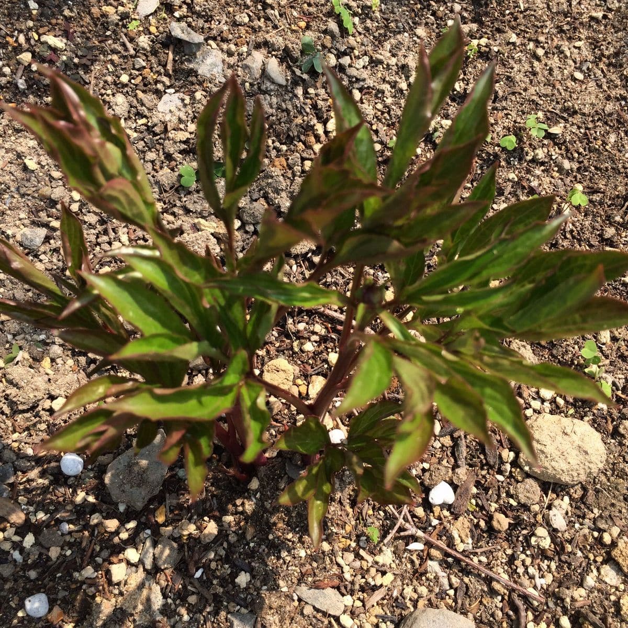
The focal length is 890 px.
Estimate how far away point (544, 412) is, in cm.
54.7
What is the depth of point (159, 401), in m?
0.351
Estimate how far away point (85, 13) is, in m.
0.609
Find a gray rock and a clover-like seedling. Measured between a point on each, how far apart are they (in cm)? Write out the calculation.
Gray rock: pixel (564, 450), depth: about 52.3 cm
Clover-like seedling: pixel (594, 365), depth: about 55.8 cm
Gap across the image: about 5.6 cm
Depth gap = 55.8 - 52.3 = 3.5 cm
Straight-line distance = sqrt(gap across the image^2 + depth gap^2) = sqrt(5.6^2 + 3.5^2) = 6.6 cm
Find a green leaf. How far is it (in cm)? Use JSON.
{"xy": [486, 261], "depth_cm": 37.7}
